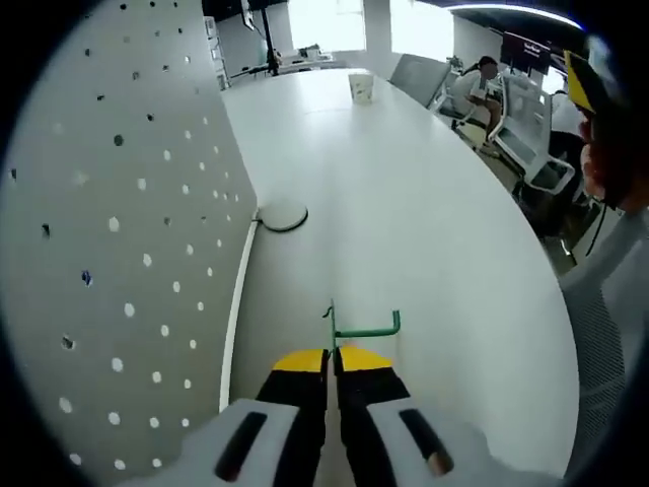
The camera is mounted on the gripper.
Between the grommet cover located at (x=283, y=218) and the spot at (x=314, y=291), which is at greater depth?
The grommet cover located at (x=283, y=218).
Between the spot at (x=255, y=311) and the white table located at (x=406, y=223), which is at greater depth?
The white table located at (x=406, y=223).
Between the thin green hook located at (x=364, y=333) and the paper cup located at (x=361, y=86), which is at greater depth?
The paper cup.
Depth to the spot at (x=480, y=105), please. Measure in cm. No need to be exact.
About 124 cm.
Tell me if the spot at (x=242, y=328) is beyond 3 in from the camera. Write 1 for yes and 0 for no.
1
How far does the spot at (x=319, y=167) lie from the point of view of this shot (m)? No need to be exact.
About 0.28 m.
